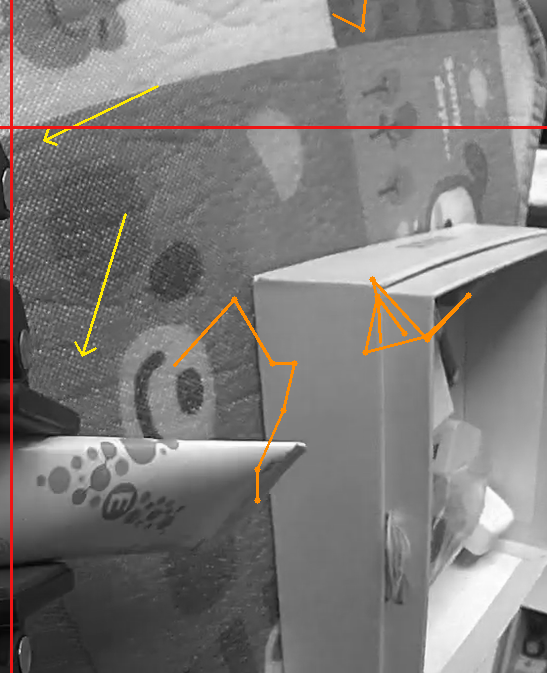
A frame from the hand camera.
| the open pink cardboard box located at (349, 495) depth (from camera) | 25.2 centimetres. |
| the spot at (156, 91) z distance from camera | 21.3 centimetres. |
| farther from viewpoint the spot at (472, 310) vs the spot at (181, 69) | The spot at (472, 310). |
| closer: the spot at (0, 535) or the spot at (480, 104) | The spot at (0, 535). |
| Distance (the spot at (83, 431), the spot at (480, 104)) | 32.4 centimetres. |
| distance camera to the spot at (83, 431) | 20.1 centimetres. |
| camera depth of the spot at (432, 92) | 36.2 centimetres. |
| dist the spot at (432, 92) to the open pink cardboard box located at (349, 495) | 22.2 centimetres. |
